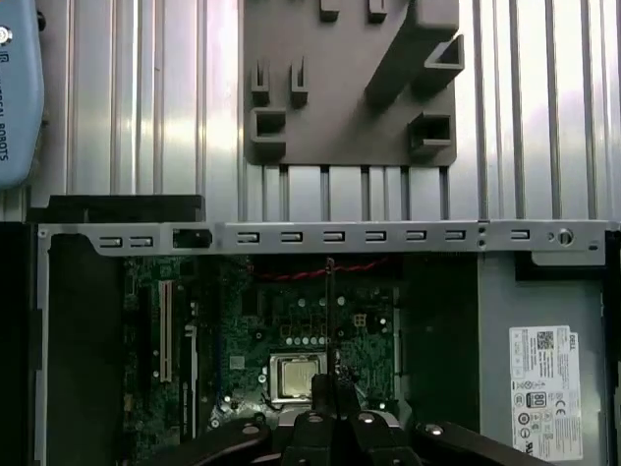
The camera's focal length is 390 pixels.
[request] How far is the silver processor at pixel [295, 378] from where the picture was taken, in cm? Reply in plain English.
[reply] In camera coordinates, the silver processor at pixel [295, 378] has a depth of 34.7 centimetres.
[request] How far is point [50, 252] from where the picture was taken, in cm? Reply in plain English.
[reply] In camera coordinates, point [50, 252] has a depth of 19.9 centimetres.
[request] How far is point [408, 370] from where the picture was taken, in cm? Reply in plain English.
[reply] In camera coordinates, point [408, 370] has a depth of 34.7 centimetres.
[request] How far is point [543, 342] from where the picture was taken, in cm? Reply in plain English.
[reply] In camera coordinates, point [543, 342] has a depth of 22.6 centimetres.
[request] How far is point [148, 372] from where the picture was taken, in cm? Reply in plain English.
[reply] In camera coordinates, point [148, 372] has a depth of 33.7 centimetres.
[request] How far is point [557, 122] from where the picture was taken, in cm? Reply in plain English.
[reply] In camera coordinates, point [557, 122] has a depth of 40.3 centimetres.
